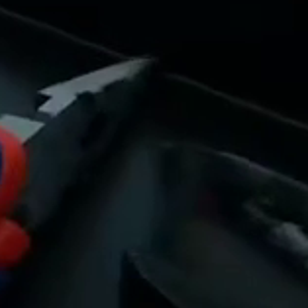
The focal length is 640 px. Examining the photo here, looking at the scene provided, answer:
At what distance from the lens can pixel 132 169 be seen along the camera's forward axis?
178mm

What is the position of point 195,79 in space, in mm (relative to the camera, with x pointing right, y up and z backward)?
(12, 23, -212)

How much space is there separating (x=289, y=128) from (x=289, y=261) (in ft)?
0.18

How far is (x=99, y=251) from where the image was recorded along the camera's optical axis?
155 mm

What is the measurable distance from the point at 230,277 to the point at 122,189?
0.121 ft

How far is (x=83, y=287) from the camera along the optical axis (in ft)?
0.48

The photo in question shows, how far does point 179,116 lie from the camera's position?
0.654ft

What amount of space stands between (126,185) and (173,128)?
3.0 centimetres

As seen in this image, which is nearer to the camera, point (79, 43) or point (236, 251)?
point (236, 251)

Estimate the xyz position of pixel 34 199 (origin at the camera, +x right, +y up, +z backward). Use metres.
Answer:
(-0.027, -0.010, -0.145)

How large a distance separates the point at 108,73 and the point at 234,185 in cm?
4.8

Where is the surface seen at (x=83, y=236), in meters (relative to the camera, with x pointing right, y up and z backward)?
(-0.017, -0.020, -0.157)

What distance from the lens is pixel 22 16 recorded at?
0.24 meters

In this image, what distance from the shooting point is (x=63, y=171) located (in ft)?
0.52

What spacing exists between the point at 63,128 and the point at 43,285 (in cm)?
3.8

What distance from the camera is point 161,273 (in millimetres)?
97

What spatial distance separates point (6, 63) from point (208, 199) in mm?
93

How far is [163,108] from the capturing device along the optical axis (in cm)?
20.3

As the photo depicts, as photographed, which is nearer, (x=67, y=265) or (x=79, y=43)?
(x=67, y=265)

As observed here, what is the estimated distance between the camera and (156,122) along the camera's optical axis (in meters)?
0.20
